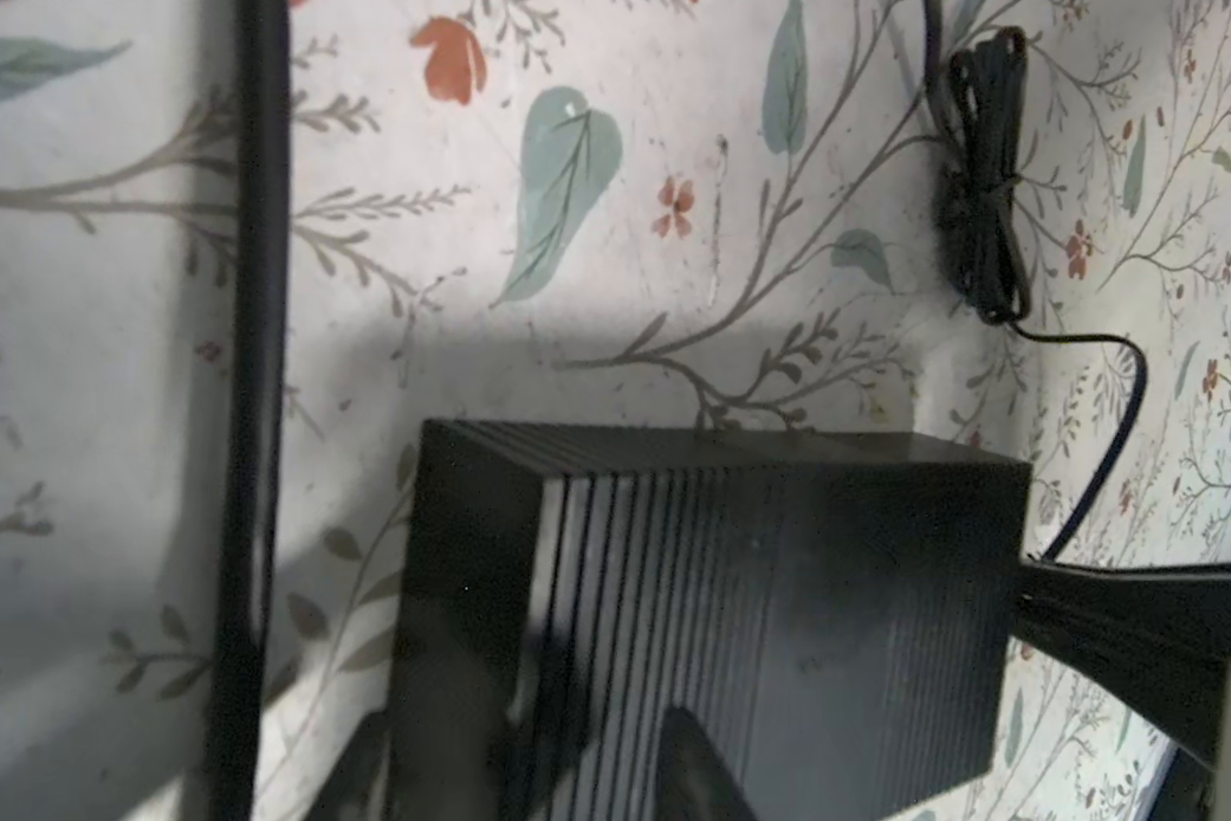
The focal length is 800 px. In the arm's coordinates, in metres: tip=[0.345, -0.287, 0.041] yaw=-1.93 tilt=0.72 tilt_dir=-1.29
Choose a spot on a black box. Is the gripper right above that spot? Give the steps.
Black box: at (778, 584)
Going straight down, the gripper lands at: (511, 759)
Error right in the picture: about 0.052 m
Error up in the picture: about 0.008 m
Picture right, in the arm's axes = (cos(yaw), sin(yaw)) = (cos(-1.93), sin(-1.93)) = (-0.352, -0.936)
Picture up, in the arm's axes = (-sin(yaw), cos(yaw)) = (0.936, -0.352)
Move = error right * picture right + error up * picture up = 0.052 * (-0.352, -0.936) + 0.008 * (0.936, -0.352) = (-0.011, -0.051) m
Goal = tip + move = (0.345, -0.287) + (-0.011, -0.051) = (0.334, -0.338) m
Distance to move = sqrt((-0.011)^2 + (-0.051)^2) = 0.052 m
Lined up (within 0.02 m)? 0.052 >= 0.02, so no
